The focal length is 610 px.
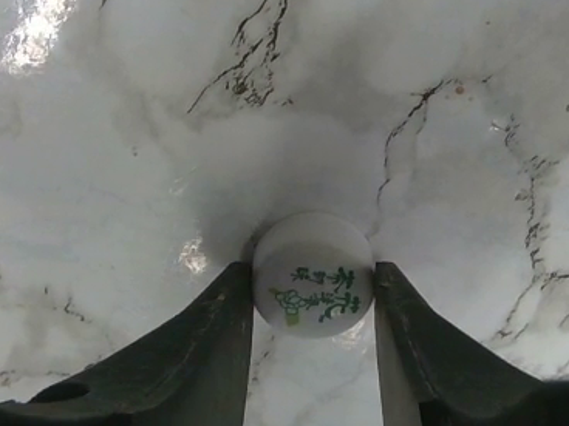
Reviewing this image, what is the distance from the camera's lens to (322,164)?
0.461 ft

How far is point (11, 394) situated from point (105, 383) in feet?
0.369

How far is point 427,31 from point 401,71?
0.40 inches

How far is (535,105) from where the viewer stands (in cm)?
13.2

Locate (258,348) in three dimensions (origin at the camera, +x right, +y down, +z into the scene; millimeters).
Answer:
(-7, 36, 166)

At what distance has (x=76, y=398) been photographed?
0.073m

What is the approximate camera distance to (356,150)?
5.45 inches

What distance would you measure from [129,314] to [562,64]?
0.399ft

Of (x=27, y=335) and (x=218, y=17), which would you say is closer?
(x=218, y=17)

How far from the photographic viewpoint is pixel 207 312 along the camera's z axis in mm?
110

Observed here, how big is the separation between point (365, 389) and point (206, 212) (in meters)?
0.070

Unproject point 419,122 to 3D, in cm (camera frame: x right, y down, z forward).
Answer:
(3.1, -2.0, 13.5)

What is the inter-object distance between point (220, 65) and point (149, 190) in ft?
0.114

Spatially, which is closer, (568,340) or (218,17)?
(218,17)

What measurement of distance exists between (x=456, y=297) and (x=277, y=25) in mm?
83

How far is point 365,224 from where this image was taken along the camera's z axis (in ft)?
0.483

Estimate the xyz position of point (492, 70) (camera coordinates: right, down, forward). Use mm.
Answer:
(45, -31, 128)

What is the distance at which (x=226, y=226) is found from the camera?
14.9 cm

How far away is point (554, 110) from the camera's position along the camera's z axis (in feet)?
0.433

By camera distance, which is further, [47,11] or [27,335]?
[27,335]

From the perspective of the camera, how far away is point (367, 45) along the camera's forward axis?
5.01 inches
